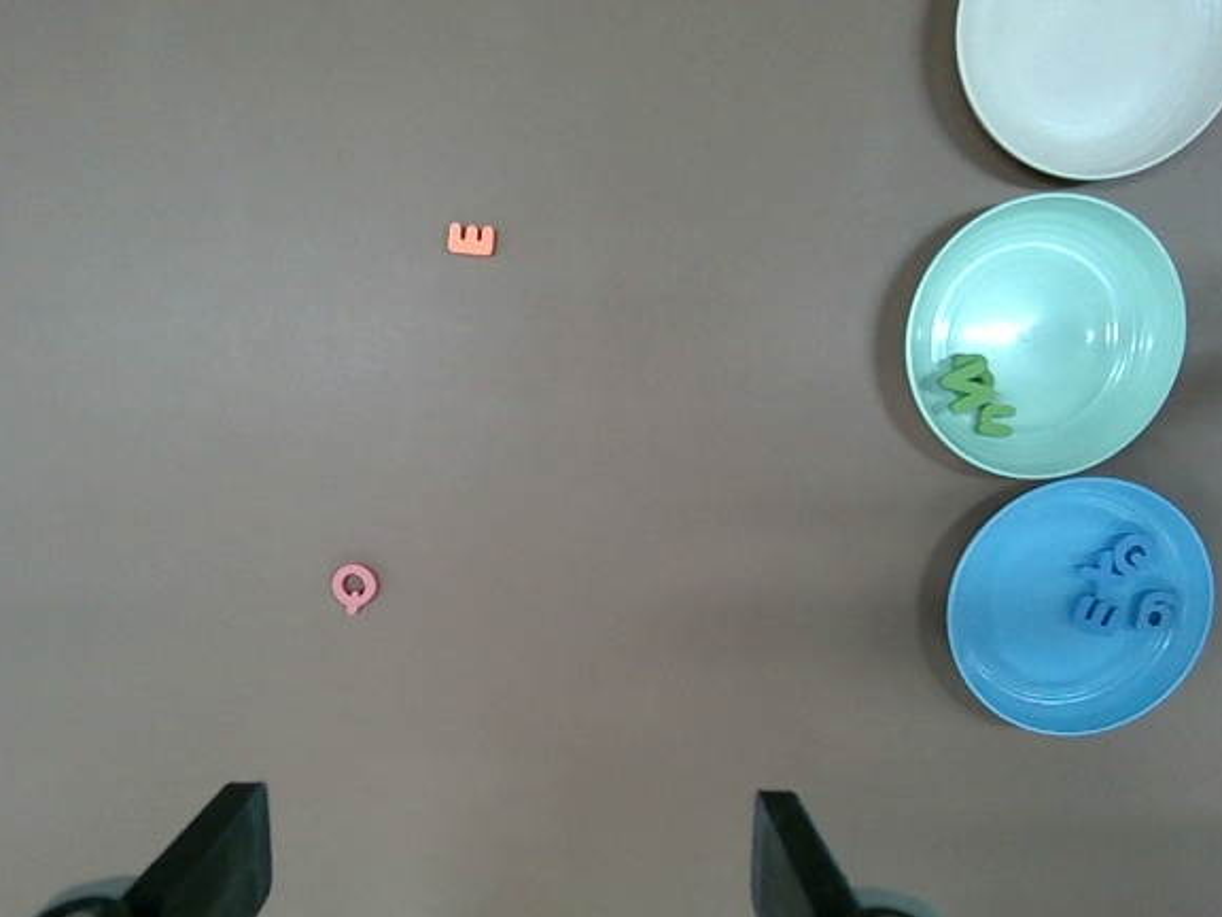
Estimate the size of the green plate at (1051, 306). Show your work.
True span: about 19.6 cm
Edge pixels: (1045, 194), (1045, 476)
Apparent span = 476 - 194 = 282 px
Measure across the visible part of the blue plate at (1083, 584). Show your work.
True span: about 19.6 cm
Edge pixels: (1081, 478), (1081, 733)
Apparent span = 733 - 478 = 255 px
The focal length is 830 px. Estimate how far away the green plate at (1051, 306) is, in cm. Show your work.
Depth = focal length * true span / apparent span = 830 * 19.6 / 282 = 57.7 cm
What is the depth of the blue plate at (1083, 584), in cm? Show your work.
Depth = focal length * true span / apparent span = 830 * 19.6 / 255 = 63.8 cm
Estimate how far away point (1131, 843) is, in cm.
65.7
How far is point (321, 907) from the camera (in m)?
0.671
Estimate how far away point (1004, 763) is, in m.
0.648
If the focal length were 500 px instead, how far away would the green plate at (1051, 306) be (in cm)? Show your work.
Depth = focal length * true span / apparent span = 500 * 19.6 / 282 = 34.8 cm
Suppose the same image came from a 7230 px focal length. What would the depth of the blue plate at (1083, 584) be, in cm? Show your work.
Depth = focal length * true span / apparent span = 7230 * 19.6 / 255 = 555.7 cm
